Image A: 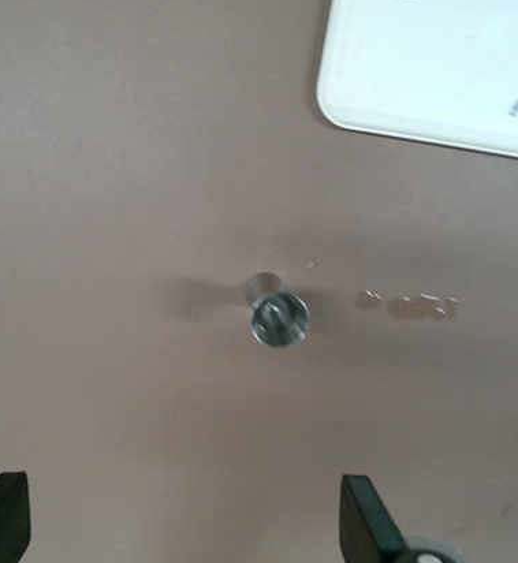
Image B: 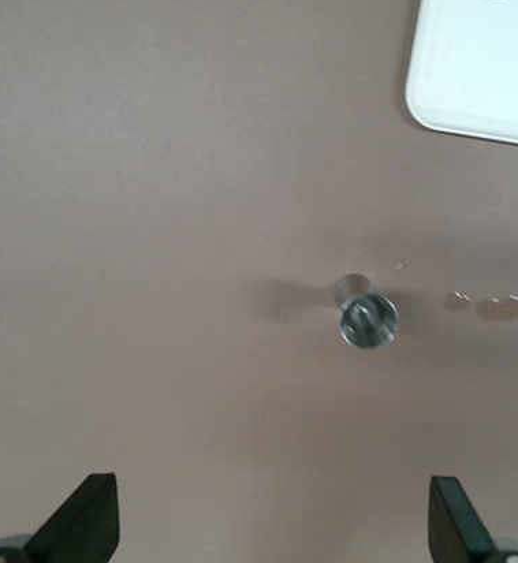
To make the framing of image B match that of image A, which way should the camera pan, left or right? right
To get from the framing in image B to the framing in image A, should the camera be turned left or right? right
